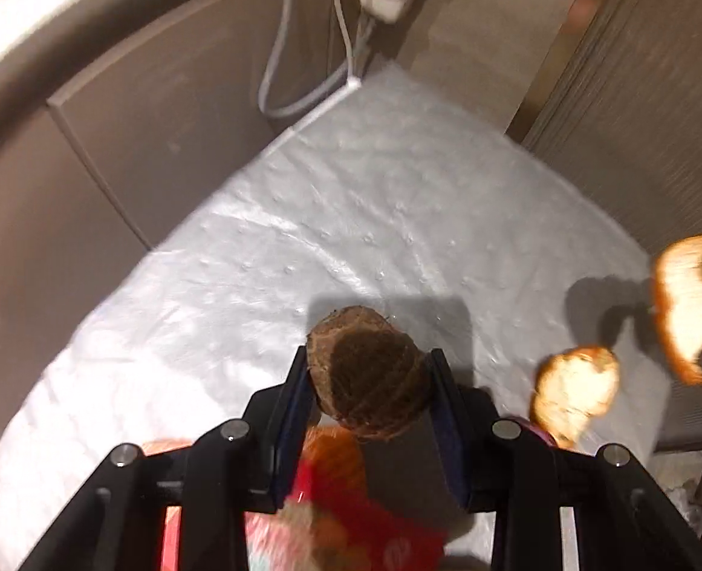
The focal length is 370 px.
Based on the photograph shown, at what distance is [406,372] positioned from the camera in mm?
99

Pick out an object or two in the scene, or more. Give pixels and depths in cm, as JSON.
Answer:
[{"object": "red snack wrapper", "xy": [339, 545], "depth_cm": 13.6}, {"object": "white padded sheet", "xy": [375, 218], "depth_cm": 24.4}]

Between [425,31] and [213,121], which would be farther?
[425,31]

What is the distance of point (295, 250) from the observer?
23.1cm

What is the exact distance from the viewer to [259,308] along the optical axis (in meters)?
0.215

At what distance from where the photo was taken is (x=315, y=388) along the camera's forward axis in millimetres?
104

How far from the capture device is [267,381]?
0.199 meters

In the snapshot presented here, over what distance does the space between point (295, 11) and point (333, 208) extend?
21.6cm

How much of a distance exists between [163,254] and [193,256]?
22 millimetres

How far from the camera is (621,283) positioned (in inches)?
9.58

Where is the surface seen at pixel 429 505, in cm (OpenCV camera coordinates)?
(4.2, 12.3, 17.8)

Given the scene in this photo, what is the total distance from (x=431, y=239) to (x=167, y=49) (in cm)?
23.9

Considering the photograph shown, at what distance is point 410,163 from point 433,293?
0.104 m

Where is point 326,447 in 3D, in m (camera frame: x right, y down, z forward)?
(-0.013, 0.079, 0.170)

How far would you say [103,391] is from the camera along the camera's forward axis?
185 mm

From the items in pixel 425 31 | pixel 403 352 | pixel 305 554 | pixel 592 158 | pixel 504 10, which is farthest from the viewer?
pixel 425 31

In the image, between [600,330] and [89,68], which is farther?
[600,330]

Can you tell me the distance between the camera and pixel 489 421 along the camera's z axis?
0.253 ft
